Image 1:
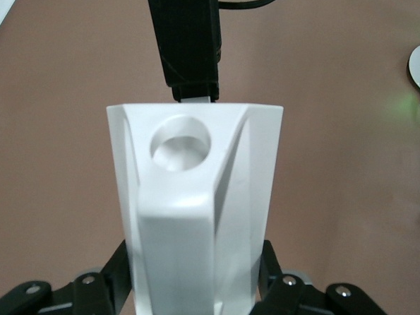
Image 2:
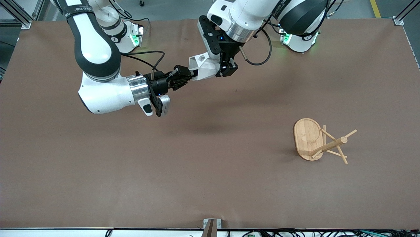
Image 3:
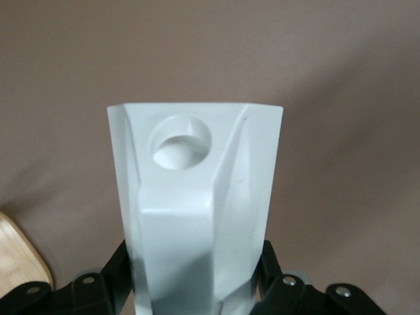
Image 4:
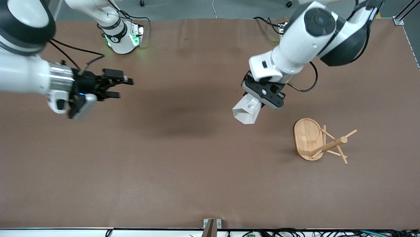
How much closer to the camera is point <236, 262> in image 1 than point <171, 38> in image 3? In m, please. 0.370 m
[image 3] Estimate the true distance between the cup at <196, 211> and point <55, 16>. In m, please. 0.519 m
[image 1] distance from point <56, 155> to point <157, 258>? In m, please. 0.557 m
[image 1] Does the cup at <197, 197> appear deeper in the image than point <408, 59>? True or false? False
